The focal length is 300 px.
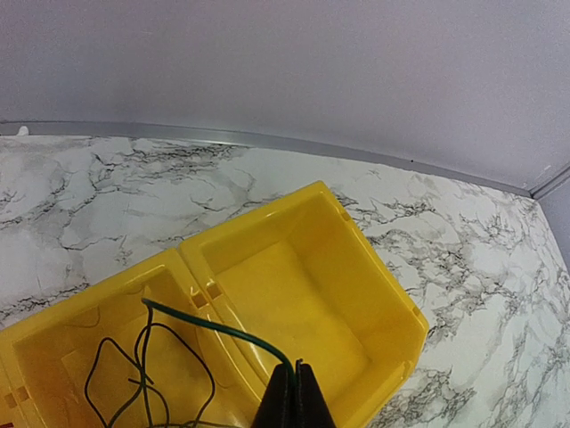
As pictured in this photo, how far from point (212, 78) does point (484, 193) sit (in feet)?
1.67

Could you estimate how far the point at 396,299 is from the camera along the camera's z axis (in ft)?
0.67

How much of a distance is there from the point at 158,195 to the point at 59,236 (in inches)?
3.89

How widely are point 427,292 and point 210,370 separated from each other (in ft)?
0.82

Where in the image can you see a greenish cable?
(223,329)

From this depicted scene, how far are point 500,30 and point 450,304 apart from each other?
0.34 meters

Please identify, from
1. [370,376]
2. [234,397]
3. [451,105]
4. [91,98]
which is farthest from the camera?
[451,105]

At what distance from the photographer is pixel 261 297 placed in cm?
24.4

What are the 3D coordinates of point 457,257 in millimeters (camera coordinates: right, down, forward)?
(230, 51, 370)

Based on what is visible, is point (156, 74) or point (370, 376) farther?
point (156, 74)

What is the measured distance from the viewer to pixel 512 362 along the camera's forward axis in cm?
31.7

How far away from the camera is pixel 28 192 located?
20.4 cm

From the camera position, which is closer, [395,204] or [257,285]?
[257,285]

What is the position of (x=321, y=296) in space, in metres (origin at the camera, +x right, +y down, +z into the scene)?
(0.027, 0.068, 0.263)

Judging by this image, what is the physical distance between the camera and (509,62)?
289 millimetres

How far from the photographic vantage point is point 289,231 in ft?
0.86

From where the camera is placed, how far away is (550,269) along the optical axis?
0.49 m

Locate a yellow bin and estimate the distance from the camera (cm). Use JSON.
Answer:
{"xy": [392, 295], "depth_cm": 20.6}

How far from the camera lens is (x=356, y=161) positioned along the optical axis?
1.250ft
